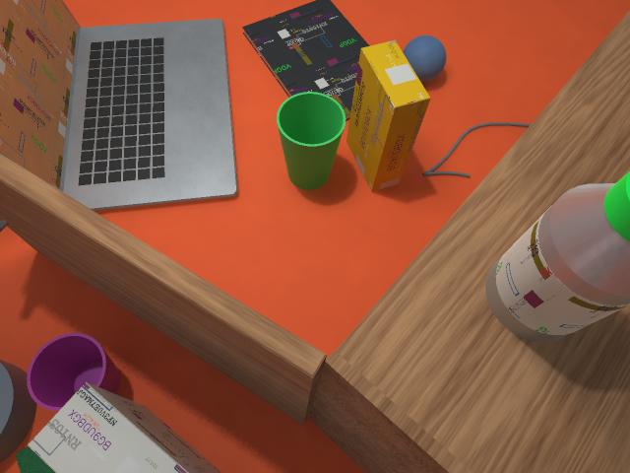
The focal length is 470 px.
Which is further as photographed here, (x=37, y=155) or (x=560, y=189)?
(x=37, y=155)

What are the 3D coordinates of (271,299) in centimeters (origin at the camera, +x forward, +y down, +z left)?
(57.2, 7.6, 5.3)

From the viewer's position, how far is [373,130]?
569 mm

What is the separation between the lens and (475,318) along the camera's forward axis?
9.92 inches

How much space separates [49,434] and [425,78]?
2.095 feet

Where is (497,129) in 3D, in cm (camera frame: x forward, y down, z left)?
(70.2, -16.0, -27.3)

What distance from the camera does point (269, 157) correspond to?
664 millimetres

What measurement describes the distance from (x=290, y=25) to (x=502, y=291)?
0.659m

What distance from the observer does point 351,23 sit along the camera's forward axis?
0.791 m

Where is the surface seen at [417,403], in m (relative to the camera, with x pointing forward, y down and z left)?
(0.232, 0.082, -0.051)

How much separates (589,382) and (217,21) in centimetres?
73.8

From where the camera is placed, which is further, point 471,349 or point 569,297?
point 471,349

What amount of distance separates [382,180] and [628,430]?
436 mm

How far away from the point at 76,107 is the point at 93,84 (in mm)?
47

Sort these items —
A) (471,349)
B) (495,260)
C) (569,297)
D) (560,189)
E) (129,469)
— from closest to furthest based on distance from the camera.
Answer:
1. (569,297)
2. (471,349)
3. (495,260)
4. (560,189)
5. (129,469)

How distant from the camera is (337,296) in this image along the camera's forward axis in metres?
0.577

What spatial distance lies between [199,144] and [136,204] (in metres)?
0.121

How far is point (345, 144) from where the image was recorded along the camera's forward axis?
0.679 meters

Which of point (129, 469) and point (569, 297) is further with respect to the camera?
point (129, 469)

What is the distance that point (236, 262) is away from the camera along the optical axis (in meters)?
0.591

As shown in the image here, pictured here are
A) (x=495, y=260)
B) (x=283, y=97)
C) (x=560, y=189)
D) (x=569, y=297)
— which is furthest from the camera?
(x=283, y=97)

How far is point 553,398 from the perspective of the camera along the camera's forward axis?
235mm

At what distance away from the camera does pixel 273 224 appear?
617 millimetres
